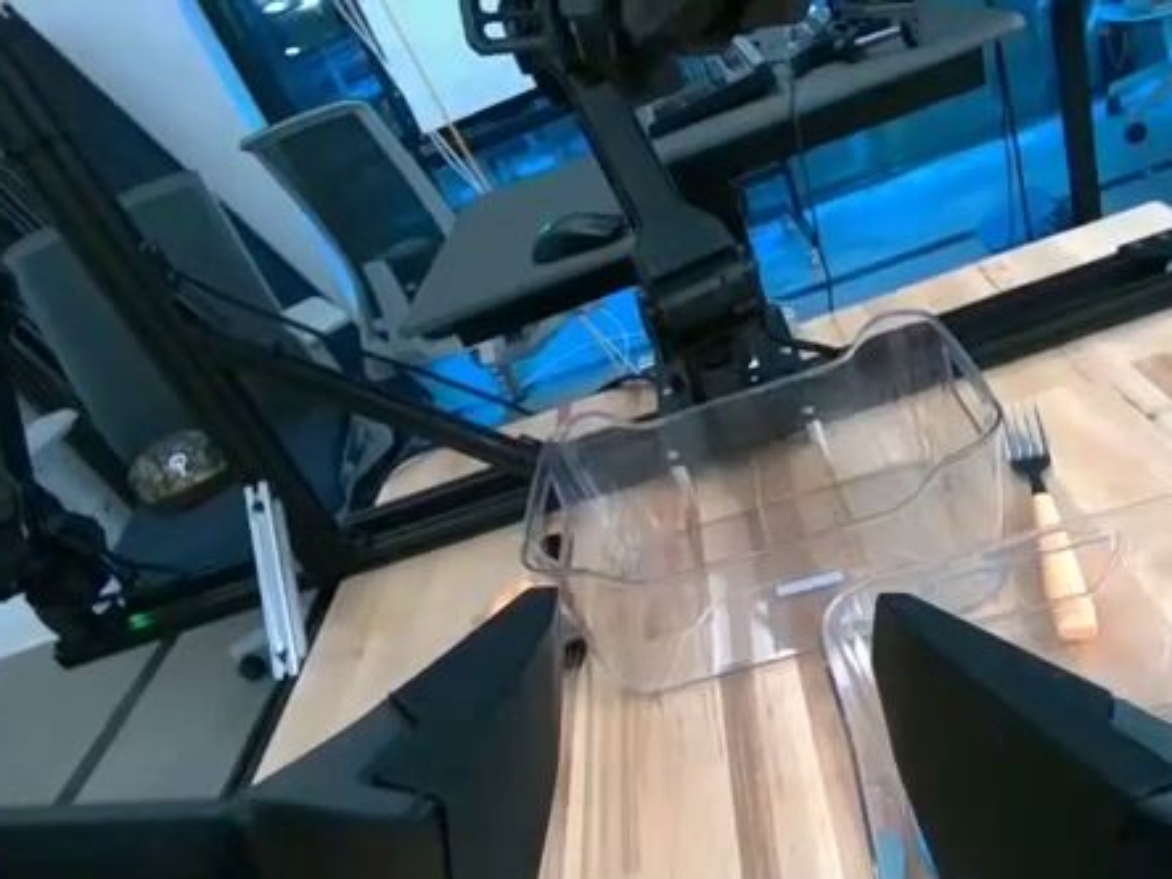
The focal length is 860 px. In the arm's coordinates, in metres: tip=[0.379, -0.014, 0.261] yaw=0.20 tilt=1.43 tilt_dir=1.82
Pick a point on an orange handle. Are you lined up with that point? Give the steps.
Orange handle: pixel (1062, 573)
Where the gripper would land, going straight down: below the picture
Gap right in the picture ≈ 0.123 m
Gap up in the picture ≈ 0.283 m
Picture right, in the arm's axes = (cos(yaw), sin(yaw)) = (cos(0.20), sin(0.20)) = (0.980, 0.199)
Picture up, in the arm's axes = (-sin(yaw), cos(yaw)) = (-0.199, 0.980)
Move = gap right × picture right + gap up × picture up = 0.123 × (0.980, 0.199) + 0.283 × (-0.199, 0.980) = (0.064, 0.302) m
Target = tip + move = (0.379, -0.014) + (0.064, 0.302) = (0.443, 0.288) m
Distance to move = √(0.064² + 0.302²) = 0.309 m
Lined up (within 0.02 m)? 0.309 ≥ 0.02, so no
